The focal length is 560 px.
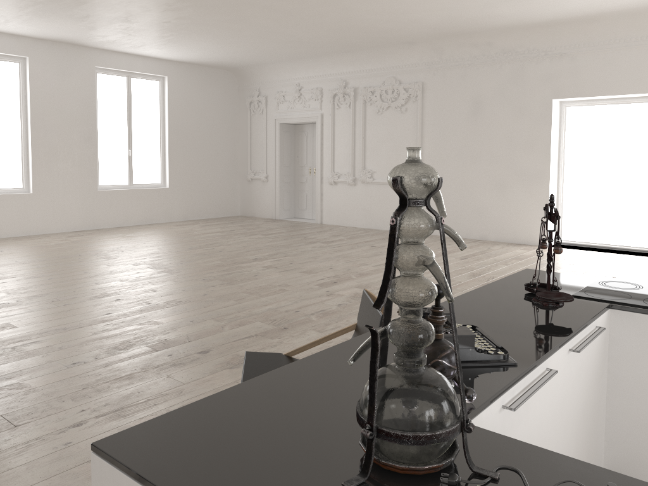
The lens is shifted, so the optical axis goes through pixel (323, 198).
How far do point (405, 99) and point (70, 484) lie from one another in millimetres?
10020

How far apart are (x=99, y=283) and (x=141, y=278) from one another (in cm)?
51

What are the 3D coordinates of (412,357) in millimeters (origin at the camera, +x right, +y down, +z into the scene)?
(182, 327, 1147)

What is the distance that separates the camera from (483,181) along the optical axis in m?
10.6

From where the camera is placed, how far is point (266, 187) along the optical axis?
567 inches

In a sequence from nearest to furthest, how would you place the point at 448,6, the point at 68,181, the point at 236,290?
the point at 236,290
the point at 448,6
the point at 68,181

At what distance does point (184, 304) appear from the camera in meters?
5.84

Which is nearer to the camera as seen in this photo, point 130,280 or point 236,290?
point 236,290

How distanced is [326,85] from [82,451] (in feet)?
35.8

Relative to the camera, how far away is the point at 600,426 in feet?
7.99

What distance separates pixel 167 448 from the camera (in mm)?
1211

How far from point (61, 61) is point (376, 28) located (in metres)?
6.37

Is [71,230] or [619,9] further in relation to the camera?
[71,230]

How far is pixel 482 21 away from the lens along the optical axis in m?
9.25

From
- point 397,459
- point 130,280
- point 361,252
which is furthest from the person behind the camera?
point 361,252

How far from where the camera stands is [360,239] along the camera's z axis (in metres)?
10.7

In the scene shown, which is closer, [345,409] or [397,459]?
[397,459]

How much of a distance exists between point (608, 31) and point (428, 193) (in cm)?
947

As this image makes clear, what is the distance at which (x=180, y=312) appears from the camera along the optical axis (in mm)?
5503

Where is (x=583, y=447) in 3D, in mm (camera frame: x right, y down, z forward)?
(1034, 993, 2231)

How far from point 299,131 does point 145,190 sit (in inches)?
160

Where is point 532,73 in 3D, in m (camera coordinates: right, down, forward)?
(3.71, -2.23, 9.96)

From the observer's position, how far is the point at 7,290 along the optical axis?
6.37 metres
